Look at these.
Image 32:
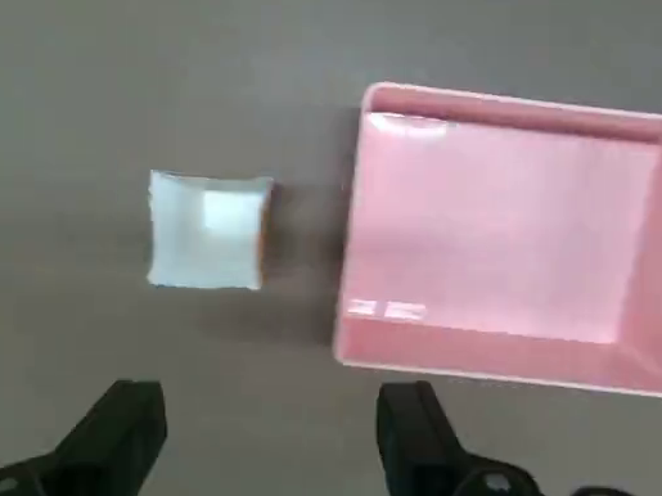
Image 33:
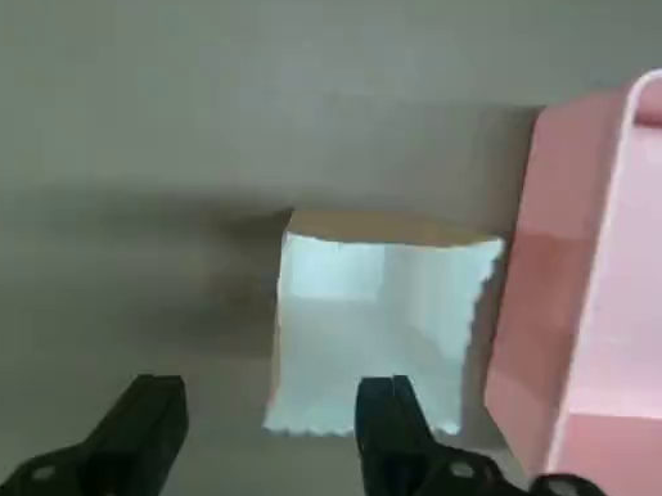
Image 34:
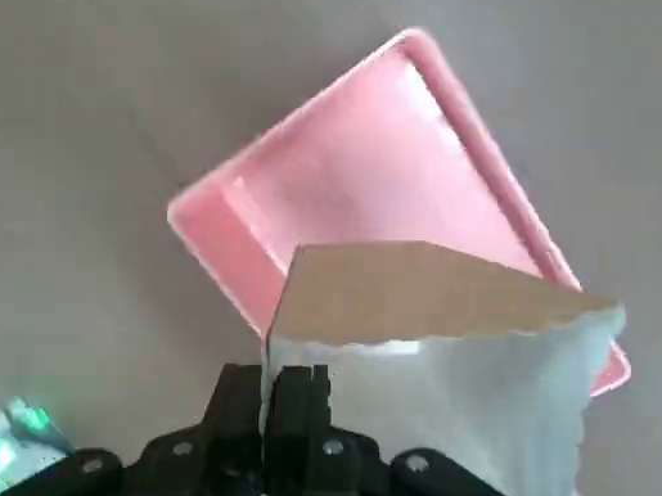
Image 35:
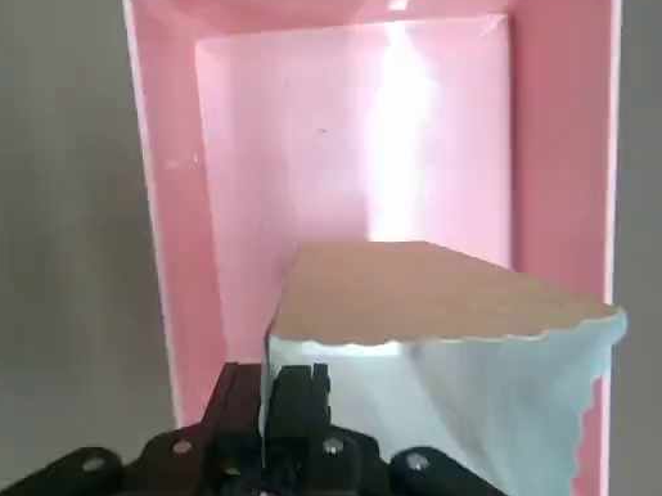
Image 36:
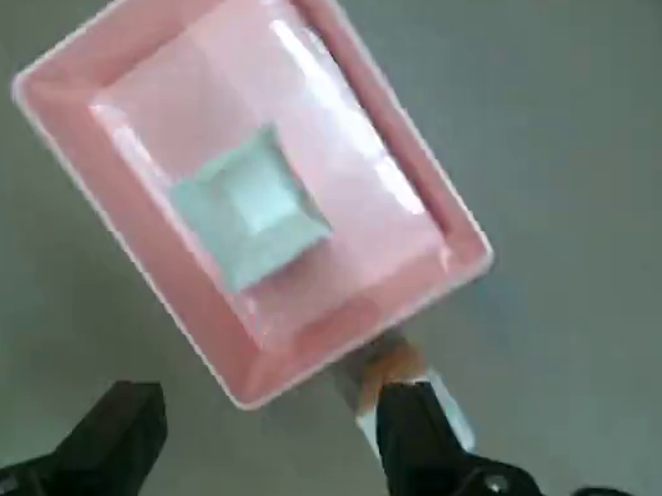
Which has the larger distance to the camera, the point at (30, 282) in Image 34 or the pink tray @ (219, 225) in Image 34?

the point at (30, 282) in Image 34

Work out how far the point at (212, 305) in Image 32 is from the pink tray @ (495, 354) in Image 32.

approximately 29.1 centimeters

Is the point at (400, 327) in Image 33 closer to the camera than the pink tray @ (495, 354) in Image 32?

yes

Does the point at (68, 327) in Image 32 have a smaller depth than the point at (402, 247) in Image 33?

no

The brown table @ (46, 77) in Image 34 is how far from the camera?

approximately 46.6 centimeters

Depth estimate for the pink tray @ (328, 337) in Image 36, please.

approximately 43.7 centimeters

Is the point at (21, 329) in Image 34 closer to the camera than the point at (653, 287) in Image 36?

no

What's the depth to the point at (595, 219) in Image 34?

approximately 46.1 centimeters

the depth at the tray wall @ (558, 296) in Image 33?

approximately 28.6 centimeters

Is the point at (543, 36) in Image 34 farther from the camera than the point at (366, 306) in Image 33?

yes

